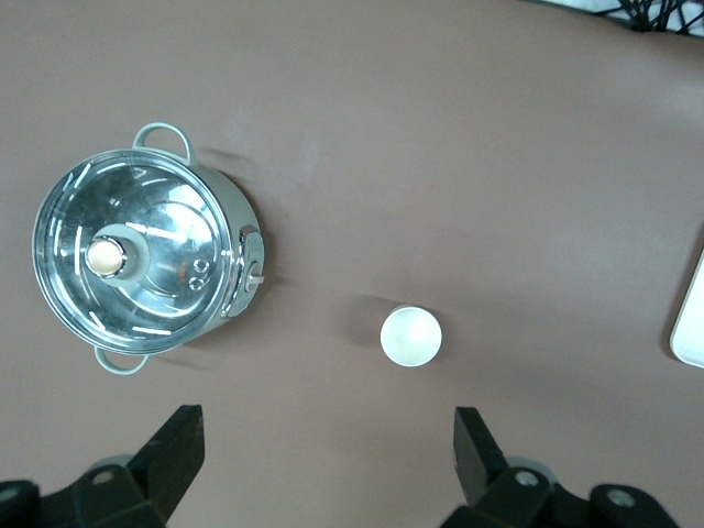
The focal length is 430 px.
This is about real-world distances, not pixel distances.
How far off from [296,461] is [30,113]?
2.143ft

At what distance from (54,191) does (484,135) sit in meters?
0.55

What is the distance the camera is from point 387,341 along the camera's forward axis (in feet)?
1.80

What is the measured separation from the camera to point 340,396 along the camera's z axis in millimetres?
640

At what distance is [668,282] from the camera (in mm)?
602

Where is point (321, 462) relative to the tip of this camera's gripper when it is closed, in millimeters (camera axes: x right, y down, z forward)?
(-41, 235, 486)

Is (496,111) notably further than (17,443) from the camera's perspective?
No

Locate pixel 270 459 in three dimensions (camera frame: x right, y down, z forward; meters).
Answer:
(-0.132, 0.294, 0.654)

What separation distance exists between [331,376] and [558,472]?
36.9 centimetres

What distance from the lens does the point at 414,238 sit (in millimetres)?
614

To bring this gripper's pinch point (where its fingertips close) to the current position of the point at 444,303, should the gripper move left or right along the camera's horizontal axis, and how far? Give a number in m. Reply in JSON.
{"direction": "right", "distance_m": 0.140}

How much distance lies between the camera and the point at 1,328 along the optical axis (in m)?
0.66

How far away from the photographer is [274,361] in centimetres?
64.0

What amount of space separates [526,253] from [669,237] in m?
0.20

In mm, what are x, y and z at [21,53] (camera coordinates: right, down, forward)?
(-485, -313, 616)

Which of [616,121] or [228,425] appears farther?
[228,425]

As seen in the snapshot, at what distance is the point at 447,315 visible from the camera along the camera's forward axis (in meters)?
0.62

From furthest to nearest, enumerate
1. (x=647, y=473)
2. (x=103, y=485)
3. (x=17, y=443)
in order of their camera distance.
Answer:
(x=17, y=443), (x=647, y=473), (x=103, y=485)

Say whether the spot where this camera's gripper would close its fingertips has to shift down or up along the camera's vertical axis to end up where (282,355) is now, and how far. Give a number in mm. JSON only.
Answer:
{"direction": "down", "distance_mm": 68}

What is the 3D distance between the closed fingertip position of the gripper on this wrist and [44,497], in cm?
8.9

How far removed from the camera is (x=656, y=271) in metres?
0.60

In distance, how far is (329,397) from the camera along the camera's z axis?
0.64 metres

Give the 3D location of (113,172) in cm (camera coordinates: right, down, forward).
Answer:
(-29.1, -11.6, 50.9)

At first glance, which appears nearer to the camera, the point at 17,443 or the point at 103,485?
the point at 103,485

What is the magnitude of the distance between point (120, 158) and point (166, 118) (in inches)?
6.01

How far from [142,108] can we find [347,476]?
2.060 ft

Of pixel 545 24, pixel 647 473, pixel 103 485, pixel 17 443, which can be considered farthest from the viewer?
pixel 17 443
